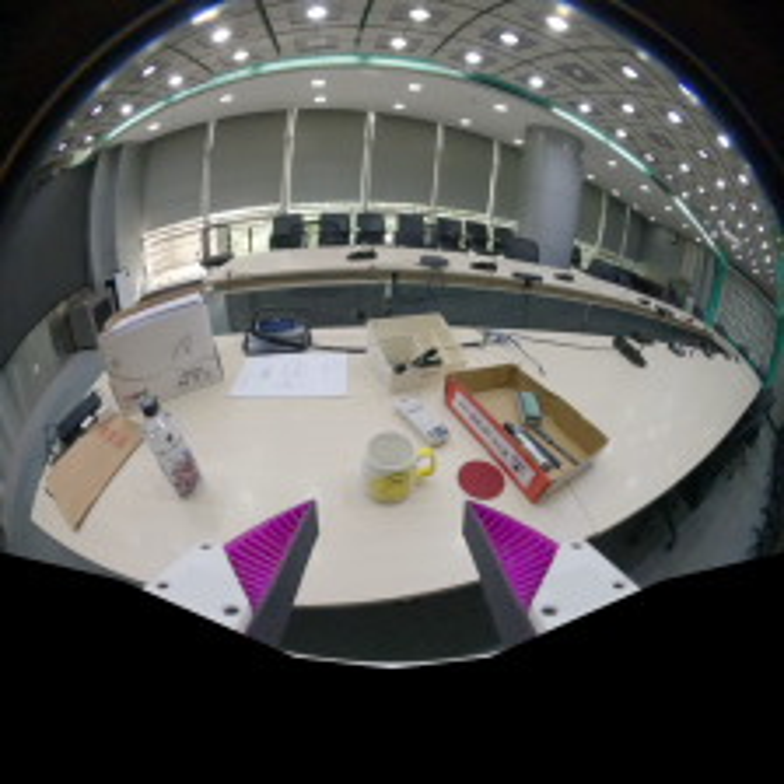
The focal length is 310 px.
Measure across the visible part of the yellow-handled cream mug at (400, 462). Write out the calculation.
Actual span ~ 10.1 cm
Endpoints: (400, 435), (400, 498)
Span in pixels = 498 - 435 = 63 px
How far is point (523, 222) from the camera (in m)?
3.98
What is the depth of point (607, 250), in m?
6.25
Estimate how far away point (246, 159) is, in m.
3.34
